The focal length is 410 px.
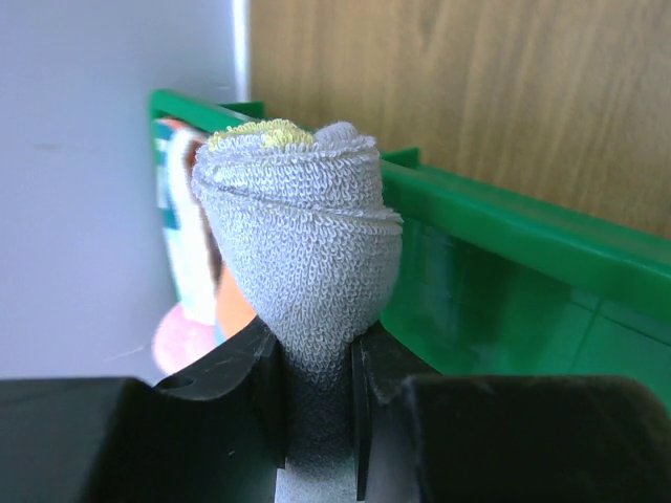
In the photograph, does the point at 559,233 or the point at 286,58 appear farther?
the point at 286,58

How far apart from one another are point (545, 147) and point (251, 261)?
0.375 ft

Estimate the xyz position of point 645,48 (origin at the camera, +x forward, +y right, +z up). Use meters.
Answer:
(0.118, 0.089, 0.061)

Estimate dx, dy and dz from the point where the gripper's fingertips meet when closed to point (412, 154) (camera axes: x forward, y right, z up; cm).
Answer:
(3.1, 3.9, 6.2)

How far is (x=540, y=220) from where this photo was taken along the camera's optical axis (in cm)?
9.9

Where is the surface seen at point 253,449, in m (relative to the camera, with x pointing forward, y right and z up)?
(0.078, -0.016, -0.037)

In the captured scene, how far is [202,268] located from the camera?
10.15 inches

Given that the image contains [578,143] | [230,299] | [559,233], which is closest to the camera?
[559,233]

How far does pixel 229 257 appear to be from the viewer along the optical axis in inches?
3.96

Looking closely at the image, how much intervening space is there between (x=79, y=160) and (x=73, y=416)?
10.70 inches

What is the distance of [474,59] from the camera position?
0.516ft

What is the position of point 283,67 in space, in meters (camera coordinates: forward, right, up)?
(0.249, -0.033, 0.116)

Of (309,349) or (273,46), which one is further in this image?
(273,46)

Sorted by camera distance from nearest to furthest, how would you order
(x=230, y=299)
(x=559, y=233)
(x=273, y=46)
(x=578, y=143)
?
(x=559, y=233)
(x=578, y=143)
(x=230, y=299)
(x=273, y=46)

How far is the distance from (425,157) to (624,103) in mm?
79

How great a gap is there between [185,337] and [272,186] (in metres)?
0.236

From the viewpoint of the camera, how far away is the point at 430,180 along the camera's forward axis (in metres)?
0.123

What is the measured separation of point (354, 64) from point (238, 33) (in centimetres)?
11.8

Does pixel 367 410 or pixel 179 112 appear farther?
pixel 179 112

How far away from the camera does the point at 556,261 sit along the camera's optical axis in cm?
9.6

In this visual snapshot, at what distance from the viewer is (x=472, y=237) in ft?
0.367

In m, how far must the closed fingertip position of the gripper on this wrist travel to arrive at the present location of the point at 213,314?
0.147

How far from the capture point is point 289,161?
88mm

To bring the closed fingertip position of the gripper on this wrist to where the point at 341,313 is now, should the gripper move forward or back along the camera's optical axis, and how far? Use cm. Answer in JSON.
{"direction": "back", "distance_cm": 4.8}

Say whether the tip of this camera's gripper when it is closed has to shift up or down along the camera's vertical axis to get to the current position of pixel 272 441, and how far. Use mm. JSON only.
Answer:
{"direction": "down", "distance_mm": 28}

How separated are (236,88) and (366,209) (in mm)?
242

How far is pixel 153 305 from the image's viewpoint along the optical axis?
0.335 meters
